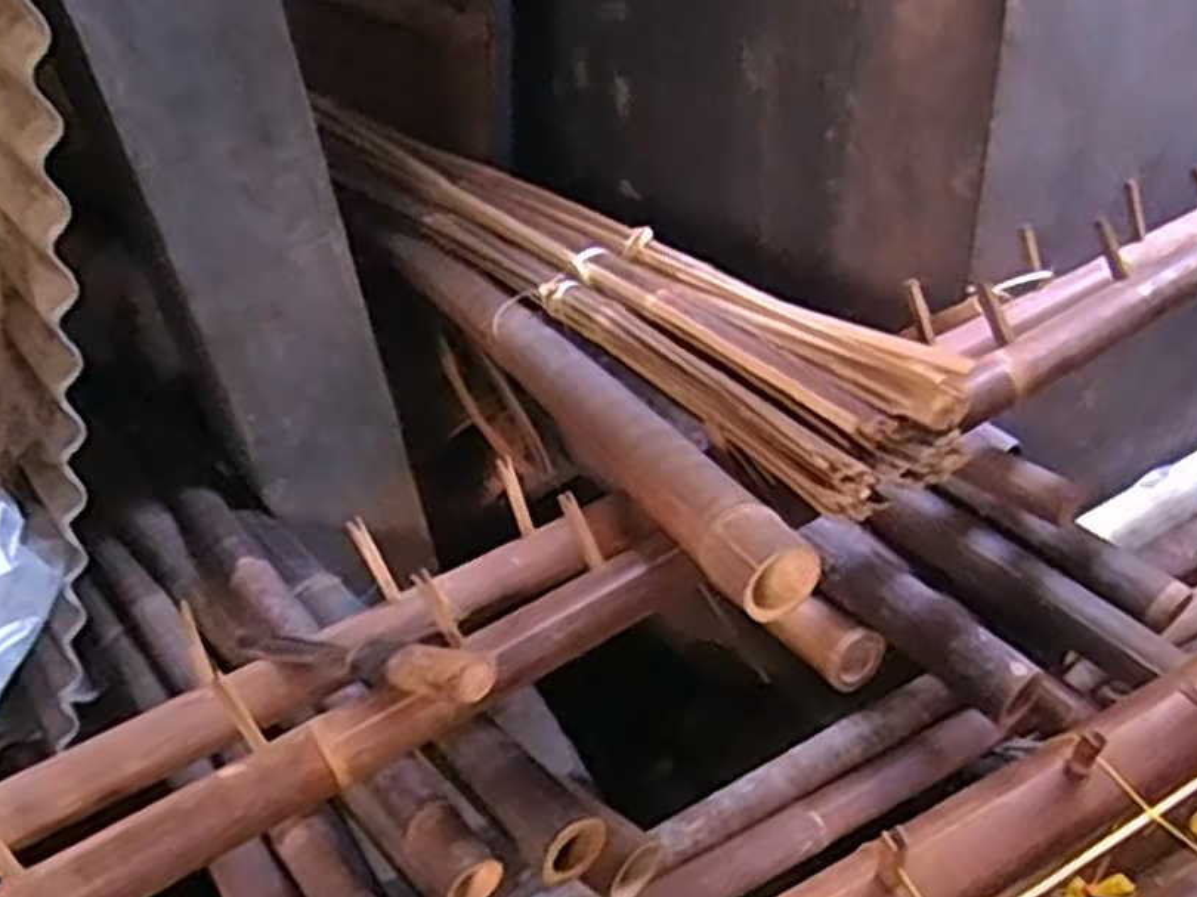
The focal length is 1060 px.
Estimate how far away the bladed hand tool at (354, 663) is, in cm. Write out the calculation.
Edge pixels: (238, 637), (495, 685)
True size parallel to the image plane ≈ 21.9 cm
Apparent size = √((495 − 238)² + (685 − 637)²) = 261 px
Depth = focal length × true size / apparent size = 1060 × 21.9 / 261 = 88.9 cm
